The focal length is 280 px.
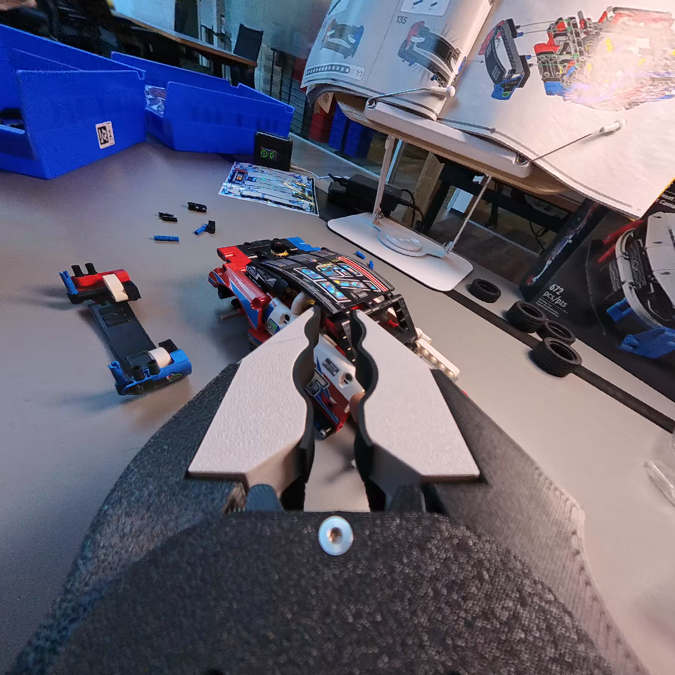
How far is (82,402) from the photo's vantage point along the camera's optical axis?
170 millimetres

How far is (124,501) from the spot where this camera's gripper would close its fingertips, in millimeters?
115

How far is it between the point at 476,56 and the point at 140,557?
0.468m

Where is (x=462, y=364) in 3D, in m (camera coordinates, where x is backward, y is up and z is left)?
(-0.290, -0.028, -0.127)

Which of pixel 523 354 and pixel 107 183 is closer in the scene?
pixel 523 354

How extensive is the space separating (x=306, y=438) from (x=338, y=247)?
0.377 metres

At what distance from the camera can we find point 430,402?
0.266 ft

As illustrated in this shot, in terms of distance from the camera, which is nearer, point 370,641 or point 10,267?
point 370,641

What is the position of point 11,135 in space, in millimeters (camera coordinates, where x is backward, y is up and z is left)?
(-298, 212, 343)

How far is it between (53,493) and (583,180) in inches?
19.52

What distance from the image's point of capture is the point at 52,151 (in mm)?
332

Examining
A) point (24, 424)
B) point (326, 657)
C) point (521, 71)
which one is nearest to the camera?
point (326, 657)

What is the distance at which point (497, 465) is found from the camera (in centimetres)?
6.5

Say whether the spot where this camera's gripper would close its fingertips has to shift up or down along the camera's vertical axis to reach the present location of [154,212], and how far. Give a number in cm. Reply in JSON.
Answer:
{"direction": "up", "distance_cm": 14.1}

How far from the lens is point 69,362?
18.5 cm

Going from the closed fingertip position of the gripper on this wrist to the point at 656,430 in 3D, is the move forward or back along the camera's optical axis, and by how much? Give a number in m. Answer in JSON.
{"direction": "forward", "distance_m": 0.139}

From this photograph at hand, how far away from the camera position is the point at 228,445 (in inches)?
2.72

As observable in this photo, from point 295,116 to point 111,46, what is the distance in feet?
9.472

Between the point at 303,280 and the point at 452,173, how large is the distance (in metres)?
1.752

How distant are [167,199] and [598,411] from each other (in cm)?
57.2

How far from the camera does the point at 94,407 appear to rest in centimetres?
16.9

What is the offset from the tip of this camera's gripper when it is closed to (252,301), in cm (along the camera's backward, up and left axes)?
(-5.7, 1.2, 6.3)

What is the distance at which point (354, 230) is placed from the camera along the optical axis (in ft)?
1.532

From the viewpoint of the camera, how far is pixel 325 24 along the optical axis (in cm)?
38.7

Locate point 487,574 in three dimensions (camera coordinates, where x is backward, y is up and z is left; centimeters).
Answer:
(-4.5, -3.8, -2.4)

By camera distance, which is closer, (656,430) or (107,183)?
(656,430)

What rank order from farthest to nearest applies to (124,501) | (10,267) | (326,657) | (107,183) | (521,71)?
1. (107,183)
2. (521,71)
3. (10,267)
4. (124,501)
5. (326,657)
